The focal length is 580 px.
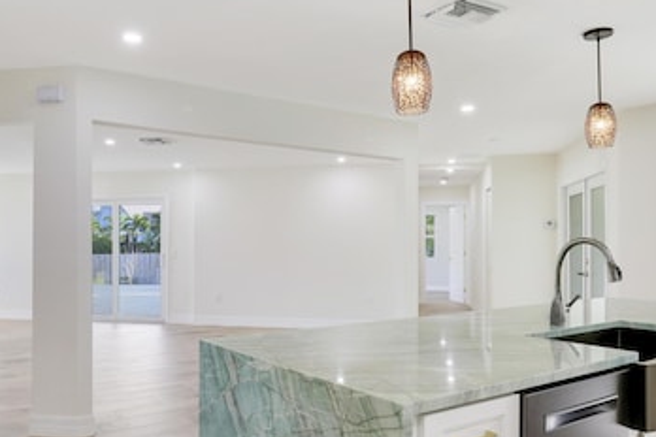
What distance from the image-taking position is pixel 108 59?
3.67 metres

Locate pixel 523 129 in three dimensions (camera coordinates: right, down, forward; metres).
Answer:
(2.04, -0.94, 6.36)

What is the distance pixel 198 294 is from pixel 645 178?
20.2 feet

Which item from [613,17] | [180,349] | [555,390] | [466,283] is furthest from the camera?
[466,283]

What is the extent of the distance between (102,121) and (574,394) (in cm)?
332

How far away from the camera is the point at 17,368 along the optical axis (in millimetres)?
5583

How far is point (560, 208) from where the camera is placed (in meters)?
8.07

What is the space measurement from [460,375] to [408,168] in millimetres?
4319

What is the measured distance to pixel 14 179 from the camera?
9199 millimetres

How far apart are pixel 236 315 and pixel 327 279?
1522 mm

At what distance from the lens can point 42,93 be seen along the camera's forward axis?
369 cm

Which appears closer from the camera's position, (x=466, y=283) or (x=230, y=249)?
(x=230, y=249)

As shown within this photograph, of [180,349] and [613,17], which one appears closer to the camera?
[613,17]

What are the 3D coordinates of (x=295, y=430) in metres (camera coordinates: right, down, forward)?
(-0.09, 0.59, 1.58)

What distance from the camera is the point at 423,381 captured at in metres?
1.49

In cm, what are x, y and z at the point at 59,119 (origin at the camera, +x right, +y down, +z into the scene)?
(-177, -65, 371)

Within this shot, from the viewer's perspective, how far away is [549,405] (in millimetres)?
1631

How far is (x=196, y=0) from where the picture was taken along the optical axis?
2.87 metres

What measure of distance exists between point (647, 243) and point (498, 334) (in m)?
3.74

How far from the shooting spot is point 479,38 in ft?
11.6

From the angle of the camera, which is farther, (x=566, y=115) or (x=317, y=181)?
(x=317, y=181)

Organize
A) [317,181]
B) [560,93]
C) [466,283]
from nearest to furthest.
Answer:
[560,93]
[317,181]
[466,283]

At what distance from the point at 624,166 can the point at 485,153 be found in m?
2.50
